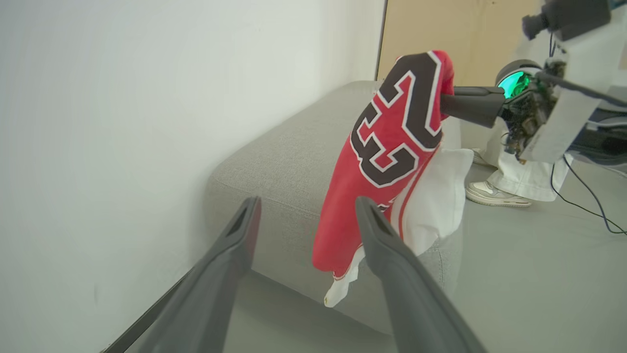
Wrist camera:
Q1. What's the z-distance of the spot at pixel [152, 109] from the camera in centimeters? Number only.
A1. 44.9

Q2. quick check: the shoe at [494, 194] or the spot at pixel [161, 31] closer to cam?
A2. spot at pixel [161, 31]

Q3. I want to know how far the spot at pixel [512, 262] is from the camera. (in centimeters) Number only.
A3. 73.0

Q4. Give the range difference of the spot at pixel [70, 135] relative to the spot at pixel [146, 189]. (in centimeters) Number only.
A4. -13.3

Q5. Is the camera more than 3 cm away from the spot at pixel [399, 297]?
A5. yes

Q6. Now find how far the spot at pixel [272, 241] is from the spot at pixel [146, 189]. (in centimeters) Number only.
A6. 27.9

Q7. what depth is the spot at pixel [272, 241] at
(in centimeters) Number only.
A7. 47.4

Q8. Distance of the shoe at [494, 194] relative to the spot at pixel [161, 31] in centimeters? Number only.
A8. 117.6

